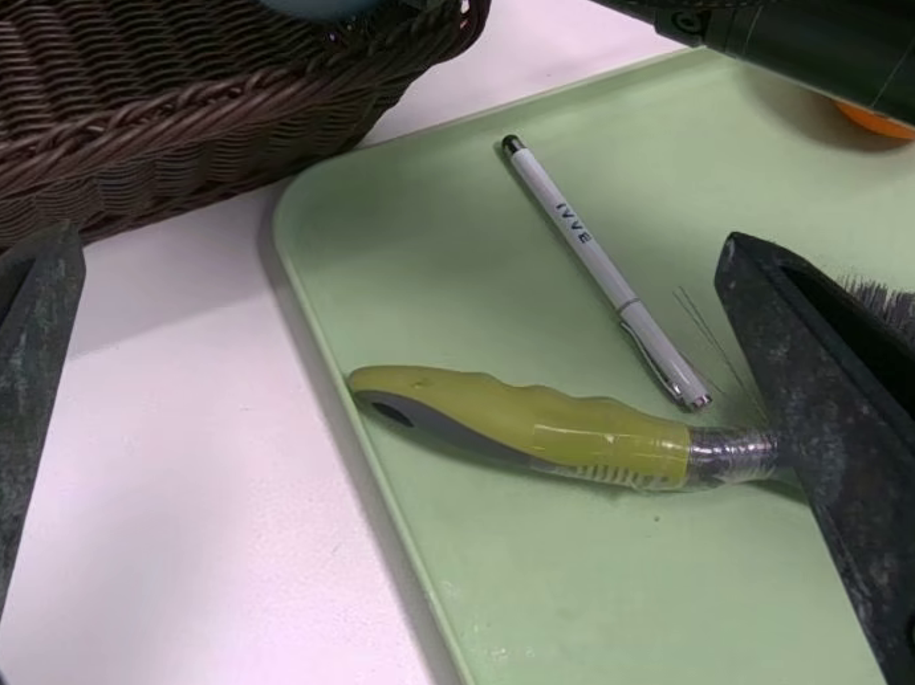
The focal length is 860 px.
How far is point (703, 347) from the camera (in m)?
0.33
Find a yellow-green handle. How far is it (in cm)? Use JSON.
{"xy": [594, 439], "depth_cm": 28.4}
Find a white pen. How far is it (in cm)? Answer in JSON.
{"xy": [678, 379], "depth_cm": 31.8}
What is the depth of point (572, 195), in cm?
36.8
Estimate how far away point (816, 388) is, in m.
0.10
